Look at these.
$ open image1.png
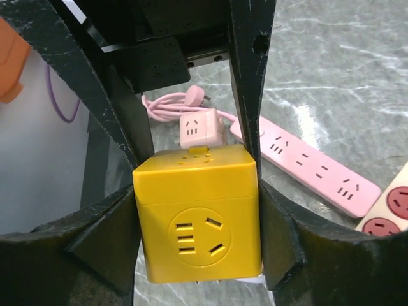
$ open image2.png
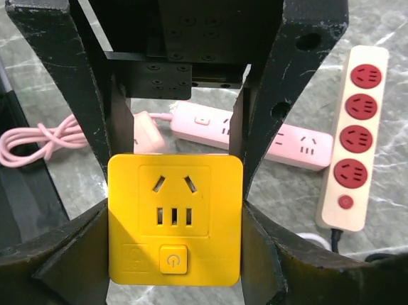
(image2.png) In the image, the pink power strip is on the right.
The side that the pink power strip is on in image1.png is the right.
